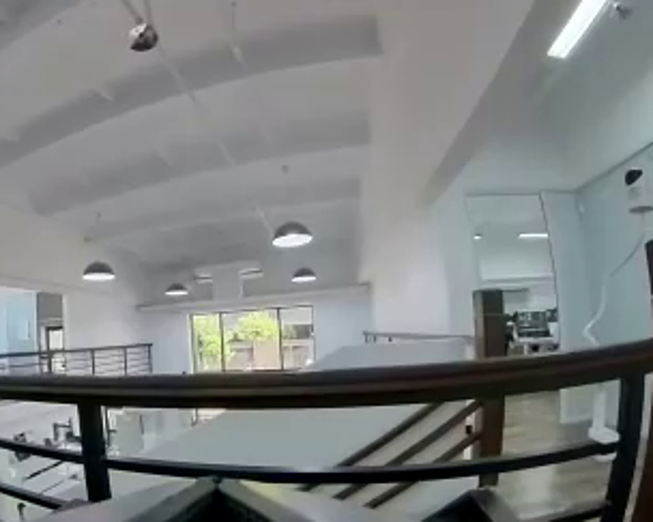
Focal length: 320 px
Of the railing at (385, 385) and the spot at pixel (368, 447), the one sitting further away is the spot at pixel (368, 447).
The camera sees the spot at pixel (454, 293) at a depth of 3.5 m.
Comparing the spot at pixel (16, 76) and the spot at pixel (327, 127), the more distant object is the spot at pixel (327, 127).
